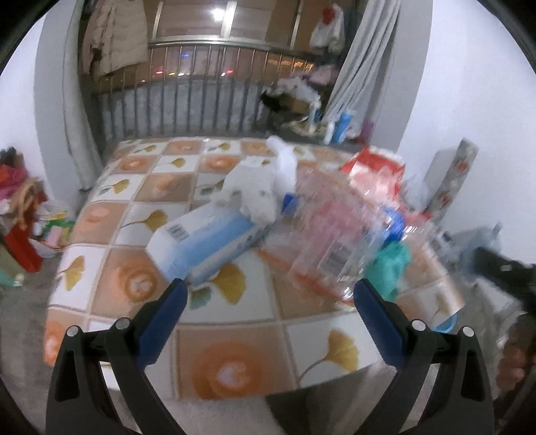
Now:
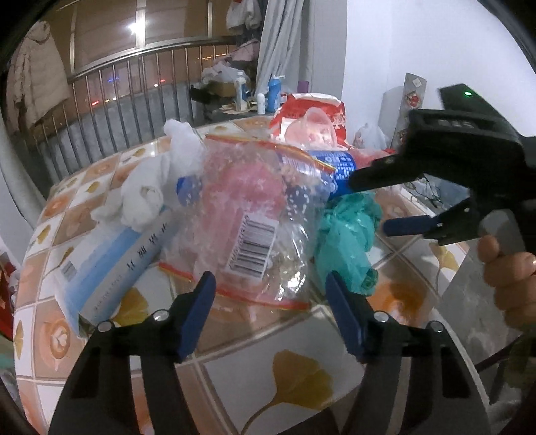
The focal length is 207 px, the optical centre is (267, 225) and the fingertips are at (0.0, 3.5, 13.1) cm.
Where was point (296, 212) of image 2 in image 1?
[365, 245]
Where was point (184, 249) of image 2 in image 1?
[285, 246]
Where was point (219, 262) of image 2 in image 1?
[313, 262]
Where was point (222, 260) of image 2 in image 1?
[315, 261]
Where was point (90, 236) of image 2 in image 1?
[199, 211]
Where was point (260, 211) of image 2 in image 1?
[345, 238]
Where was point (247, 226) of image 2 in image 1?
[336, 245]
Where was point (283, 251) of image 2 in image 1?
[352, 267]
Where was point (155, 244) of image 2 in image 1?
[257, 235]
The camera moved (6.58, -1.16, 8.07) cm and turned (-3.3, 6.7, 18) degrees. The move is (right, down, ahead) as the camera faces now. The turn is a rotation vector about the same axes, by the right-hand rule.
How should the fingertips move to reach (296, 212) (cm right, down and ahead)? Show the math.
Match in image 1: (365, 245)
Lens distortion: too large to triangulate
Depth by eye ≈ 15.1 cm
Right of the camera = (x − centre x) × depth / focal length = (296 − 267) × 15.1 / 207 = 2.1 cm
Down from the camera = (y − centre y) × depth / focal length = (212 − 225) × 15.1 / 207 = -0.9 cm
Offset = (right, down, depth) − fingertips = (2.1, -0.9, 15.1) − (0.0, 3.5, 13.1) = (2.1, -4.4, 2.0) cm
Between the fingers? no
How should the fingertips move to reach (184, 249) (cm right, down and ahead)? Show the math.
Match in image 1: (285, 246)
Lens distortion: small
Without the rotation = (285, 246) rotated by (3.3, -6.7, -18) degrees = (265, 231)
Disparity in x = 265 − 184 = 81 px
Pixels from centre = 265 − 267 = -2 px
Depth = (focal length × move right − pixels from centre × move ahead) / disparity = (207 × 6.58 − (-2) × 8.07) / 81 = (1362.06 − (-16.14)) / 81 = 1378.2 / 81 = 17.0 cm
Right of the camera ≈ -7.2 cm
Down from the camera ≈ 2.1 cm
Offset = (right, down, depth) − fingertips = (-7.2, 2.1, 17.0) − (0.0, 3.5, 13.1) = (-7.2, -1.4, 3.9) cm
Between the fingers? no
